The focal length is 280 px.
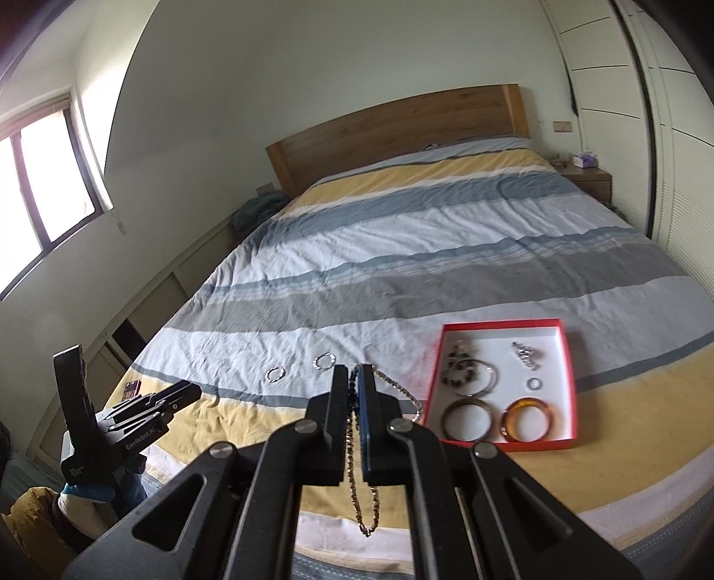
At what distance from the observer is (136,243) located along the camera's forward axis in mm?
1216

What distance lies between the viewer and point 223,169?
1883 mm

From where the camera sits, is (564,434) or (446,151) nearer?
(564,434)

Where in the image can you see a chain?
(350,464)

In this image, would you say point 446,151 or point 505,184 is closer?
point 505,184

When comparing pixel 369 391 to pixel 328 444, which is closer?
pixel 328 444

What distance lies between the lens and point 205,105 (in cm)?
159.4

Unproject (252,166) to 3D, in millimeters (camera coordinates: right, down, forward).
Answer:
(-805, -1080, 1908)

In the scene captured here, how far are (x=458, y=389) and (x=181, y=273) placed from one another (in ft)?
5.811

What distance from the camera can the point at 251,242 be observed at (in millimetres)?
1297

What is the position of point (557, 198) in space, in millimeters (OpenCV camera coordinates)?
(748, -376, 748)

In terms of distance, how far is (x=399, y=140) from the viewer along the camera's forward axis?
1562mm

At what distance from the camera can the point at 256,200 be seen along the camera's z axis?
1983mm

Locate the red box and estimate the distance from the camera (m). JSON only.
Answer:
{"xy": [568, 385], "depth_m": 0.275}

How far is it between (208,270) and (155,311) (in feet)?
1.765

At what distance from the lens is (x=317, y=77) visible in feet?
4.644

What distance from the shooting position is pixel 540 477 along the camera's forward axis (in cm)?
21.7

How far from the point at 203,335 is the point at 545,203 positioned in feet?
3.949

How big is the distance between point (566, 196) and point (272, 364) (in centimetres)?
111.7
